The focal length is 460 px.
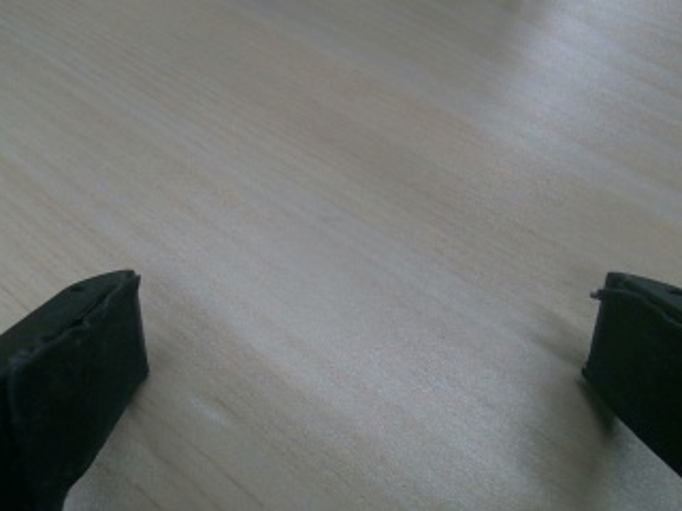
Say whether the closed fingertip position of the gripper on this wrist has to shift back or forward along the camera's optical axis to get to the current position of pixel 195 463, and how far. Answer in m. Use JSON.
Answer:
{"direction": "back", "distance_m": 0.023}

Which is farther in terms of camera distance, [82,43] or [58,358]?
[82,43]

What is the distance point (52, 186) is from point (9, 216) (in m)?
0.012

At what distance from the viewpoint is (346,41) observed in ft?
0.474

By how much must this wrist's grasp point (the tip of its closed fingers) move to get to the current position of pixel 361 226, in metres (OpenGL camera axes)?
(0.001, 0.014, -0.002)

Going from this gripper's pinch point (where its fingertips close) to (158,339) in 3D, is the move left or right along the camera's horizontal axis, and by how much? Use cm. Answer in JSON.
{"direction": "left", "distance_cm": 4.4}

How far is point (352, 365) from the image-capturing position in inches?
3.92

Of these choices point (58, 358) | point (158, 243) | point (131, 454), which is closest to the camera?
point (58, 358)

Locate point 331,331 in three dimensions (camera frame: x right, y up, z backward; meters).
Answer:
(-0.002, -0.017, -0.103)

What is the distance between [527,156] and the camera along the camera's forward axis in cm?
12.7

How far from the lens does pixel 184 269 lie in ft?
0.354

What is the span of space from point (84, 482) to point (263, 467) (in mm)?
34

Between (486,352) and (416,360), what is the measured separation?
0.62 inches

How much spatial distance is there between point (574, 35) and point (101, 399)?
0.164m

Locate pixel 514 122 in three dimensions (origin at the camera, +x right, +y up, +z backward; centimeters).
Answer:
(4.9, 3.7, -13.2)

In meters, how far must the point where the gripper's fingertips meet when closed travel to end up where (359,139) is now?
0.041

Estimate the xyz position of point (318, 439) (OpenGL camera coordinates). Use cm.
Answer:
(-0.5, -3.7, -9.3)

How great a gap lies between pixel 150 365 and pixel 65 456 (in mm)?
36

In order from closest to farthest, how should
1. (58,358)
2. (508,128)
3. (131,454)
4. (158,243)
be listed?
(58,358), (131,454), (158,243), (508,128)

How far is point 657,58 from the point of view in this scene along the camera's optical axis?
145 mm

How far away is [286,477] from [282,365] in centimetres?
2.2

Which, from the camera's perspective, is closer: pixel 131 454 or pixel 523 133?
pixel 131 454

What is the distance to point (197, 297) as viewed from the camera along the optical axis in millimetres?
105

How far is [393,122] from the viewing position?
0.130 m

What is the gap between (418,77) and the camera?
13.8 cm

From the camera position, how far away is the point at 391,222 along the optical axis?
0.116 m

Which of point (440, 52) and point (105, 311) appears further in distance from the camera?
point (440, 52)
